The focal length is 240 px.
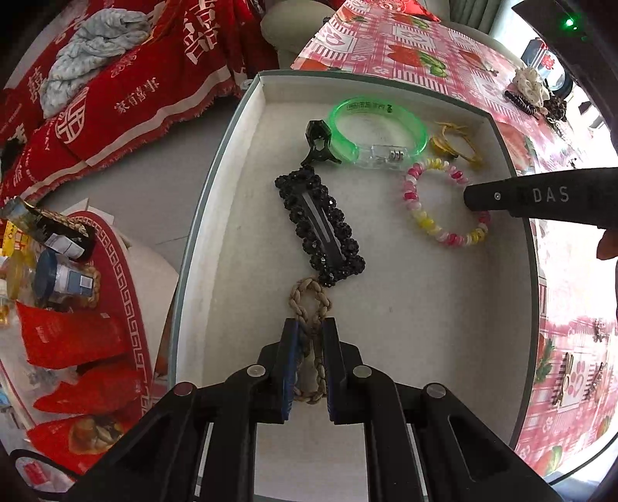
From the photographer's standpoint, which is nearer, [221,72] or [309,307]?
[309,307]

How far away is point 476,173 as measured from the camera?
0.507ft

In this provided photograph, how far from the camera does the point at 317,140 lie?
0.14 m

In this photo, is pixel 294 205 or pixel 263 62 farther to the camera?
pixel 263 62

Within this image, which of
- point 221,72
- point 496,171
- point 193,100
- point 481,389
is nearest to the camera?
point 481,389

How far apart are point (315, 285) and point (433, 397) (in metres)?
0.09

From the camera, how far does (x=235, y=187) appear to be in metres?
0.15

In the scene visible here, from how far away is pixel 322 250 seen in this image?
132mm

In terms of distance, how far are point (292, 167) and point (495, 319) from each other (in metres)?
0.18

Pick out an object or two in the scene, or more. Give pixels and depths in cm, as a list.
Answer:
- shallow white tray [216,216]: 13.3 cm

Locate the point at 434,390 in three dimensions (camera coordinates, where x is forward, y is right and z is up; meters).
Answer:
(0.065, 0.042, -0.043)

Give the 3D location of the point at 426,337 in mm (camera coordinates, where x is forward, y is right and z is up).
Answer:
(126, 69, -44)

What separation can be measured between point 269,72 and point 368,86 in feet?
0.27

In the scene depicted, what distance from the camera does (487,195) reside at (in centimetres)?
12.0

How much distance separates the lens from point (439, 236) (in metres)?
0.14

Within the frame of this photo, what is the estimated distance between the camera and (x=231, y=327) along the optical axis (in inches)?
5.18

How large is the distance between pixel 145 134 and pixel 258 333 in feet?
3.54

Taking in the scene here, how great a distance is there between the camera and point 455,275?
13.5 cm
